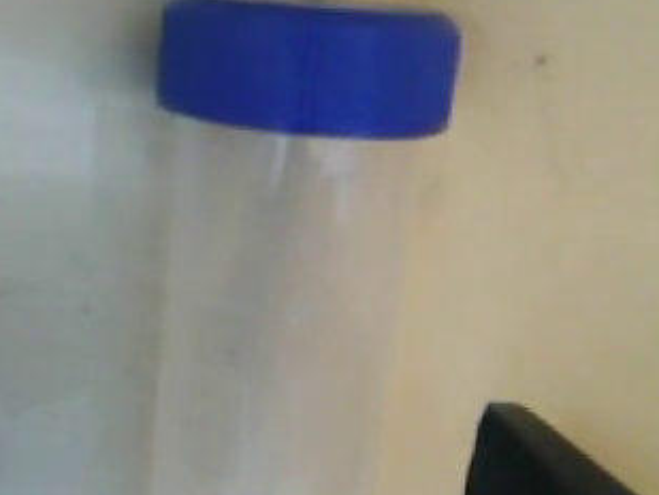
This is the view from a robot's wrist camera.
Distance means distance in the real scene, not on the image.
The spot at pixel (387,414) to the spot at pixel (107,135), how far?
5.5 cm

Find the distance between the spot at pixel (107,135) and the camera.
12.5 cm

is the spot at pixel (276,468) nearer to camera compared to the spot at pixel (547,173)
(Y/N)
N

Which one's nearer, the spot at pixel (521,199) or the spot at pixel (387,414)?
The spot at pixel (521,199)

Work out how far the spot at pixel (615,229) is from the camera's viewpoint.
11.6 cm

